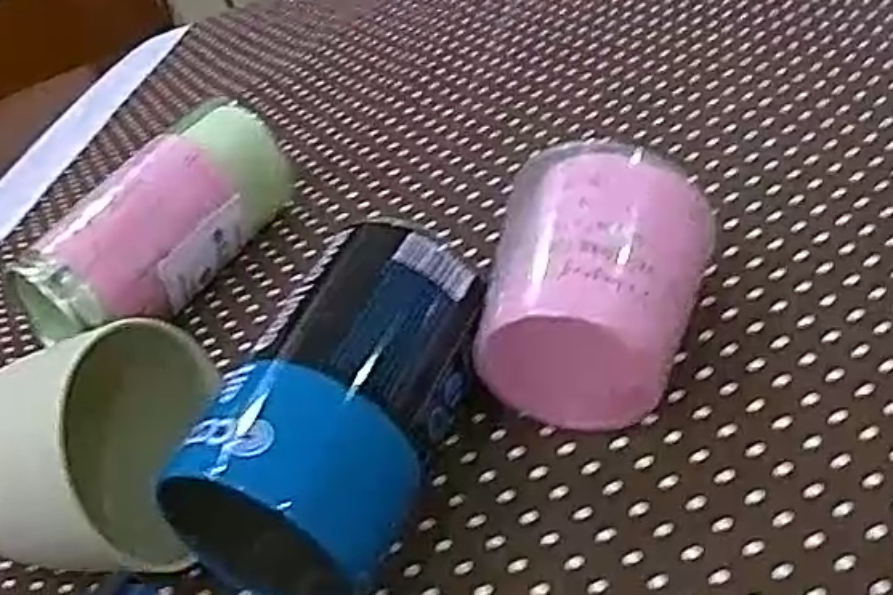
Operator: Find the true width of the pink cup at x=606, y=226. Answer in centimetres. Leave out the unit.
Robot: 5.9
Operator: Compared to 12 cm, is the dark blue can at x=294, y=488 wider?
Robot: Nope.
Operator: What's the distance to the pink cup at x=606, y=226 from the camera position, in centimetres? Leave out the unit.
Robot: 28.2
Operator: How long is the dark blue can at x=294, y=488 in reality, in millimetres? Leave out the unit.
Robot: 121
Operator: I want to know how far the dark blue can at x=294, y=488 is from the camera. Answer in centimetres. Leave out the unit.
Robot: 23.6
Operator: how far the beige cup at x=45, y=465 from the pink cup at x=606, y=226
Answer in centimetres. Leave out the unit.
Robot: 17.6
